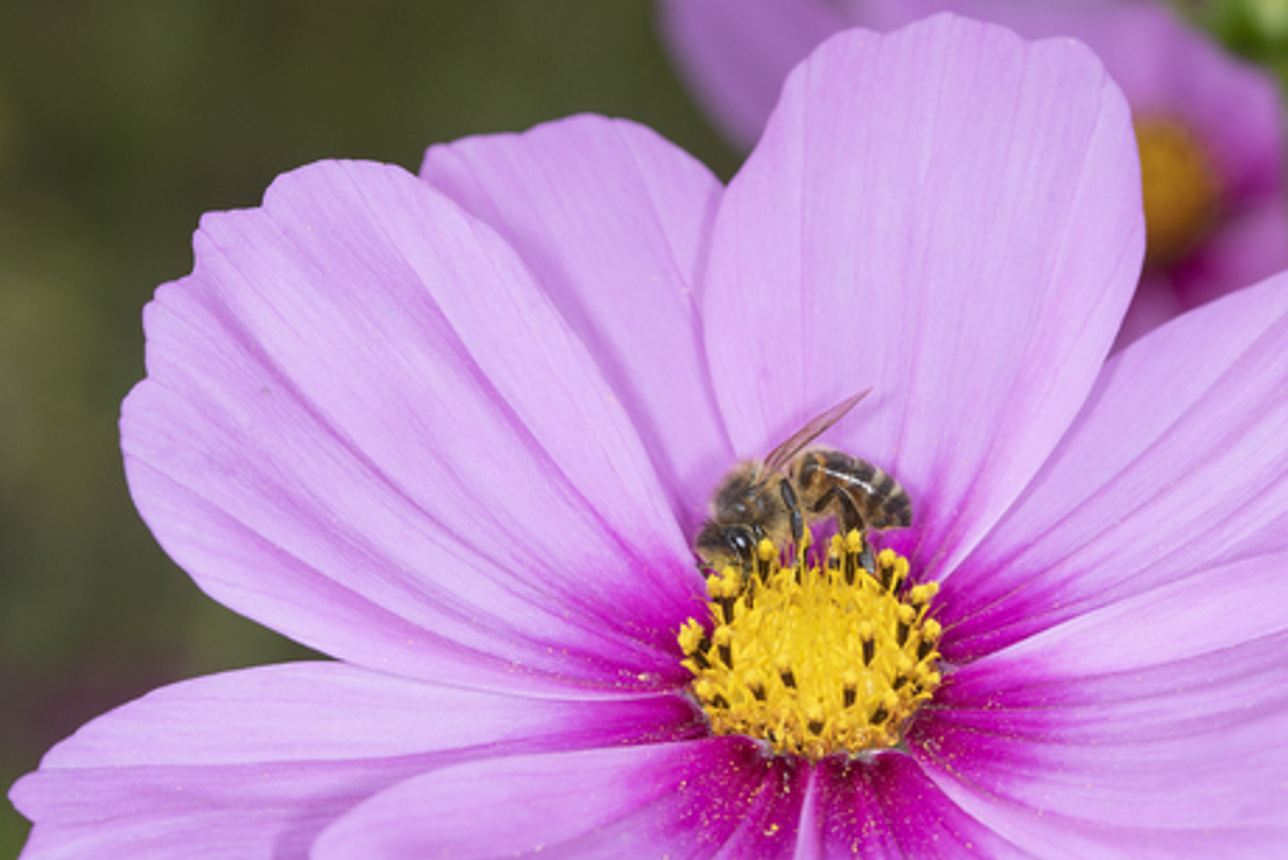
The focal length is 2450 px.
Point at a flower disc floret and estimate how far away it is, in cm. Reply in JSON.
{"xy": [816, 648], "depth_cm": 14.2}
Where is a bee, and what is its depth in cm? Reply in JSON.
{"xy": [799, 497], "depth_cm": 14.7}
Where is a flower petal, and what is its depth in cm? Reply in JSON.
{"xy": [399, 449], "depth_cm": 13.8}
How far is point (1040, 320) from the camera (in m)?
0.142
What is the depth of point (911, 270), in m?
0.145
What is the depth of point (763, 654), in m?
0.141
